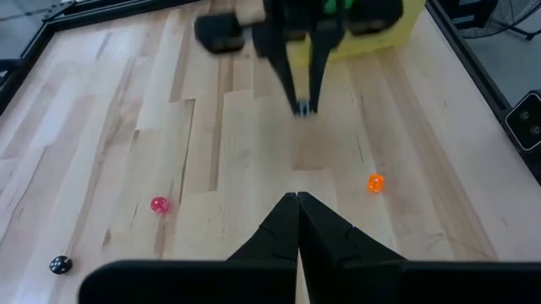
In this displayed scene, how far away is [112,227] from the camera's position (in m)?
0.31

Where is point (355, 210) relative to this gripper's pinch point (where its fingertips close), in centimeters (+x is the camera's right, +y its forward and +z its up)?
(7.2, 16.4, -3.7)

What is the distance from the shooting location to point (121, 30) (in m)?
0.55

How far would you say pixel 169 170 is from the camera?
342mm

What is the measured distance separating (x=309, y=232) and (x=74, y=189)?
0.38 metres

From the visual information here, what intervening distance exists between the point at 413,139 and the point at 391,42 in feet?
0.53

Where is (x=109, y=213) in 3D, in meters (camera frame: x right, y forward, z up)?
(-0.195, 0.324, -0.070)

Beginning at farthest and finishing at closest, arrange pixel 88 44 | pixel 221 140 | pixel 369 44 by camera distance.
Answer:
pixel 88 44 → pixel 369 44 → pixel 221 140

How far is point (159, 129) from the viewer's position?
382 millimetres

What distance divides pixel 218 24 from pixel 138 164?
214 millimetres

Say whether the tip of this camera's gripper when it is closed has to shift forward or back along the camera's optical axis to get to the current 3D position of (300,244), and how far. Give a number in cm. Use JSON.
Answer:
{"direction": "back", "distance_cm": 1.9}

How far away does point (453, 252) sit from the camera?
23.9 cm

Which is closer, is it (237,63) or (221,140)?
(221,140)

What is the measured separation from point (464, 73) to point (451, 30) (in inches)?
3.37

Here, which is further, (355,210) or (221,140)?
(221,140)

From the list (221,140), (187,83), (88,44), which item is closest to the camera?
(221,140)

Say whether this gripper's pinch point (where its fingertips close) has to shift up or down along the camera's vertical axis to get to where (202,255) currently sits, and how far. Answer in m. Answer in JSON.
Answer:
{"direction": "down", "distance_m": 0.083}

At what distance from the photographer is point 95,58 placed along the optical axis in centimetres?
51.2

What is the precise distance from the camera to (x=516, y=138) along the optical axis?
0.27m

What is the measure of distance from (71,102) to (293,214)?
515mm

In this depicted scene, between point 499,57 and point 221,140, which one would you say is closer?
point 221,140

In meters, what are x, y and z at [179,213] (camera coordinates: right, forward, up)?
(-0.105, 0.308, -0.066)

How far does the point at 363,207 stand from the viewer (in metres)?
0.27

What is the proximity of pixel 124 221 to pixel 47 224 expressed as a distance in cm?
10.6

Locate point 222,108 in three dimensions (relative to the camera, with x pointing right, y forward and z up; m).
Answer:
(-0.070, 0.382, 0.064)

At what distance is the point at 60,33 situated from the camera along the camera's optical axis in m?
0.59

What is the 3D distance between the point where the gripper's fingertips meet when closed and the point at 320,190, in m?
0.19
